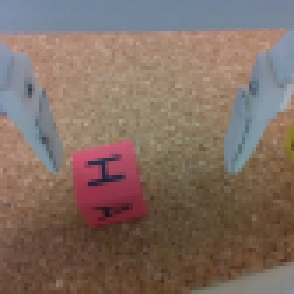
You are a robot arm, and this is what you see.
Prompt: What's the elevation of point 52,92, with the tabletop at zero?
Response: Its height is 0.0cm.

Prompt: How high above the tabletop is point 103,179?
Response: It's 3.4cm up.

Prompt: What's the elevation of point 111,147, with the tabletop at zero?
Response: It's 3.4cm up.

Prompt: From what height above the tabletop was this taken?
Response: It's 20.4cm up.

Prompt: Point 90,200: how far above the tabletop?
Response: It's 3.3cm up.

